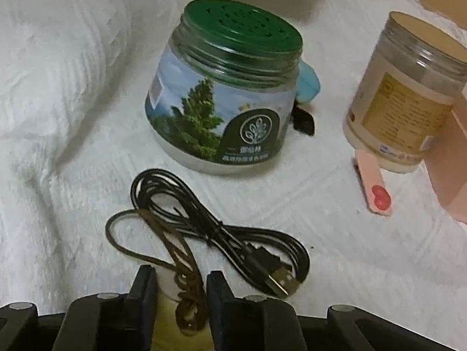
Question: If the green-lidded jar at 223,94 is struck on the side facing toward the tan-lidded jar at 404,88, which way does it get knocked from the camera's view, right or left?
A. left B. right
Answer: A.

Question: If a tracker's offset is estimated x minus true x (rightward positive), and it put the estimate on the green-lidded jar at 223,94 when the truth was the tan-lidded jar at 404,88, is the offset negative or positive?
A. positive B. negative
Answer: B.

